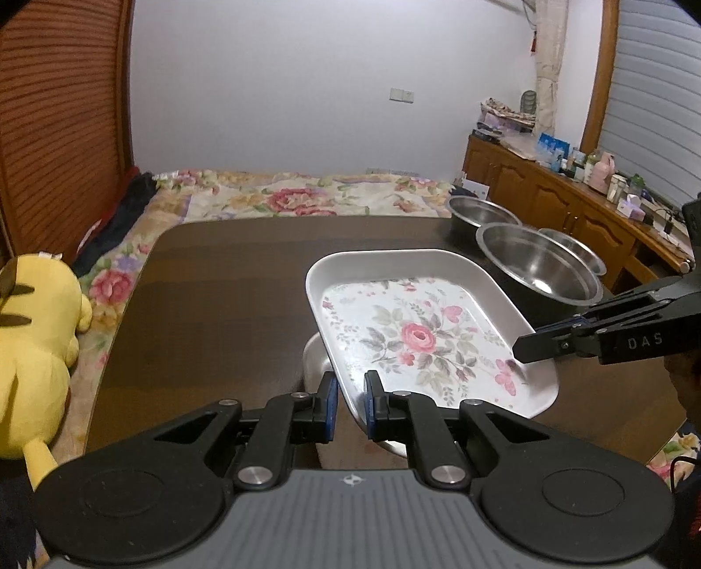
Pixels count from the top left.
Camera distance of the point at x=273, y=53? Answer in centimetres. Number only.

158.8

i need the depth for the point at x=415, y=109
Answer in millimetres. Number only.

1991

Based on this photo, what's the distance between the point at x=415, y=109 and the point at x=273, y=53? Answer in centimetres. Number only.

100.7

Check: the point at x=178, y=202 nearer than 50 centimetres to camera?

No

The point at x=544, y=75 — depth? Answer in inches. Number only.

62.5

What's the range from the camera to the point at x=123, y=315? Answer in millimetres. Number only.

266

